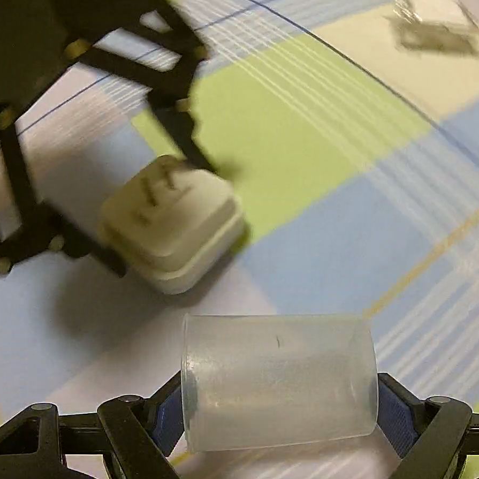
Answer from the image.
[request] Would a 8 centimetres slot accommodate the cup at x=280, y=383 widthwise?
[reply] yes
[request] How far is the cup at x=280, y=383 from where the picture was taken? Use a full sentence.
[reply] The cup at x=280, y=383 appears at a camera distance of 11.7 centimetres.
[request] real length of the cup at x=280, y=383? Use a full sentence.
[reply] The length of the cup at x=280, y=383 is about 6.0 centimetres.
